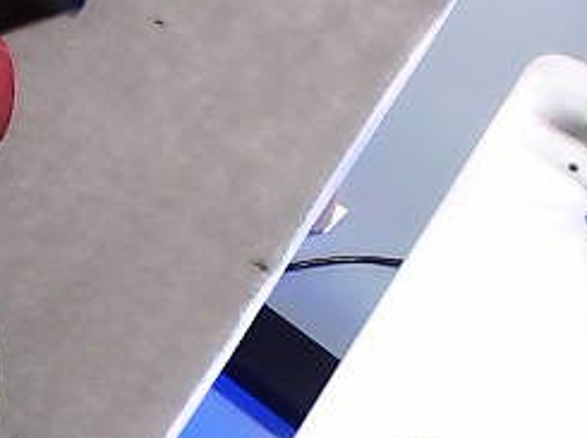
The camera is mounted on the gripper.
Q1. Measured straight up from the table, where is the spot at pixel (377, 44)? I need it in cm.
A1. 0.0

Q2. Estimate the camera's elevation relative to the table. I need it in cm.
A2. 45.5

